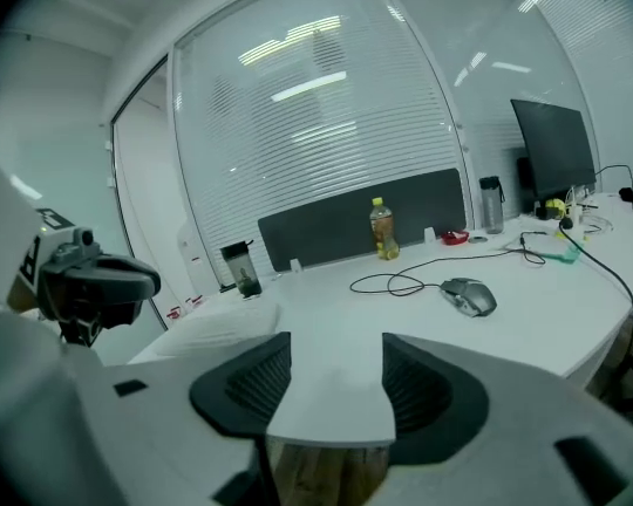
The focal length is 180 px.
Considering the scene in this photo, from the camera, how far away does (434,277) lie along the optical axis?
374 millimetres

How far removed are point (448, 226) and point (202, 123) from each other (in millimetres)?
1218

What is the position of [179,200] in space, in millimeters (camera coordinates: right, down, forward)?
(-1739, -643, 1911)

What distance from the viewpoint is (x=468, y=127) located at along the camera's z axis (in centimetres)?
45.1

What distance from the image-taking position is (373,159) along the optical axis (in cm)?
58.9

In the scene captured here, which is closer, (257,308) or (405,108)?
(257,308)

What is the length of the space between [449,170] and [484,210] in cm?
19.5

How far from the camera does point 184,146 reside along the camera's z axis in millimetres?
738

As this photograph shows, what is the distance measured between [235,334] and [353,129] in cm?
75.3

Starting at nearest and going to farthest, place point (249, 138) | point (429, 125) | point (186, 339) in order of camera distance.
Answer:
1. point (186, 339)
2. point (429, 125)
3. point (249, 138)

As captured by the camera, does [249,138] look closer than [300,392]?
No

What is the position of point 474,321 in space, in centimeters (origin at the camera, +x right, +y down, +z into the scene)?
(24.7, 11.2, 20.8)

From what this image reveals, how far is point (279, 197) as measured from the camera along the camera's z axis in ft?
2.320

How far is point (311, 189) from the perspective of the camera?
2.201ft

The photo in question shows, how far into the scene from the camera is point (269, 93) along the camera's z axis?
59.6cm

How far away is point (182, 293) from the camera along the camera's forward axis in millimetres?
1766

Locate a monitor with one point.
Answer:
[551, 141]

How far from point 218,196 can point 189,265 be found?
1.589 metres
